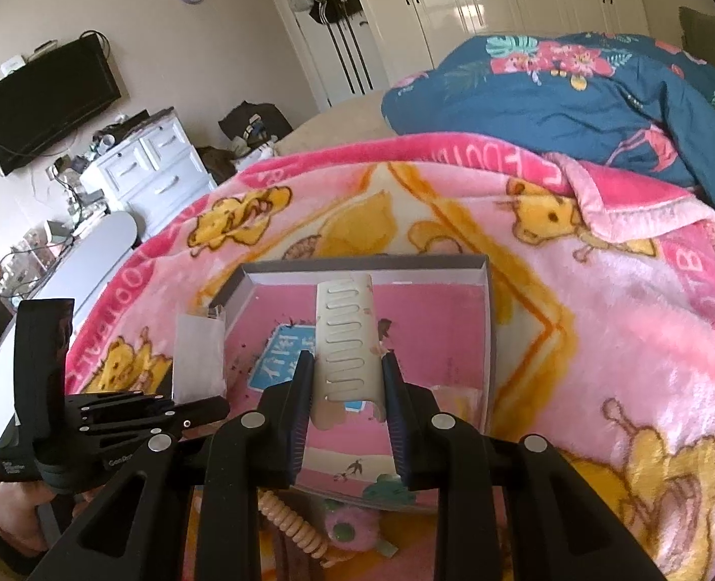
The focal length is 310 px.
1. Is pixel x=614, y=277 farther from the camera than pixel x=448, y=56, or is it the other way around?
Pixel x=448, y=56.
2. Which sits in front relative to the camera, pixel x=298, y=495 or pixel x=381, y=393?
Pixel x=381, y=393.
3. Which of pixel x=490, y=188 or pixel x=220, y=97 is the shorter distance from the camera?
Pixel x=490, y=188.
4. For this image, determine the depth of pixel x=479, y=375.
About 23.5 cm.
5. Measure the straight-line distance from pixel x=220, y=97 to pixel x=381, y=393.
About 251.0 cm.
